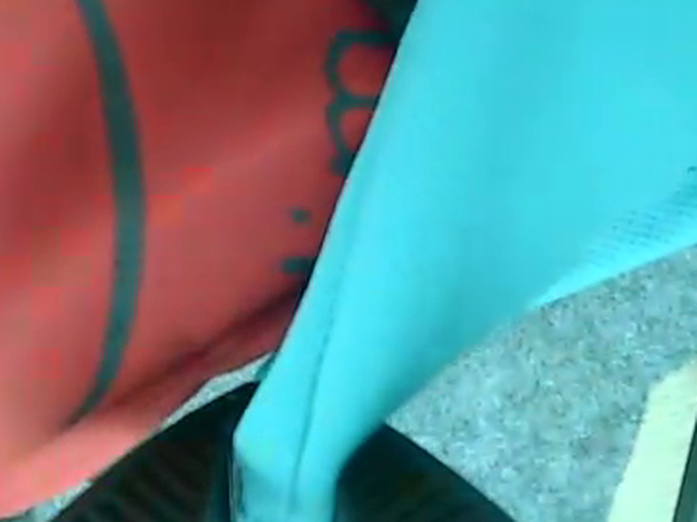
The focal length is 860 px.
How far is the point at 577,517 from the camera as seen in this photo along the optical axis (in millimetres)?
193

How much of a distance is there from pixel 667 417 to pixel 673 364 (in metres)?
0.02

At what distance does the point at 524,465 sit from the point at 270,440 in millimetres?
85

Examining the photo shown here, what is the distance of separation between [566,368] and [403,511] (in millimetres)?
81

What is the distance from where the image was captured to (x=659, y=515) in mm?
206

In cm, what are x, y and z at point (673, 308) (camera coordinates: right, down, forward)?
(6.5, 1.0, 17.4)

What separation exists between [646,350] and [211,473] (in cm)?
10.3

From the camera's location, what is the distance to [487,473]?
18.6 centimetres

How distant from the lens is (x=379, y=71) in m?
0.12

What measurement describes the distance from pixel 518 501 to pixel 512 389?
0.03 metres

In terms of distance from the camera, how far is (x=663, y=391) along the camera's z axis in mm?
190

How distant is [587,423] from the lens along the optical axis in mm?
182

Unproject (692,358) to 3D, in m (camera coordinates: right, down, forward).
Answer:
(0.070, 0.020, 0.178)

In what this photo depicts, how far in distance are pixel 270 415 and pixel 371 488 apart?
17 mm

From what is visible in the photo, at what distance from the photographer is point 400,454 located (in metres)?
0.12

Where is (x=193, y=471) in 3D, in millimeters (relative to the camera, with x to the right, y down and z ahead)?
(-20, 27, 109)

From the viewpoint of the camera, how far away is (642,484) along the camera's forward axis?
0.20 meters

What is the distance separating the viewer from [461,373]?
0.574 ft
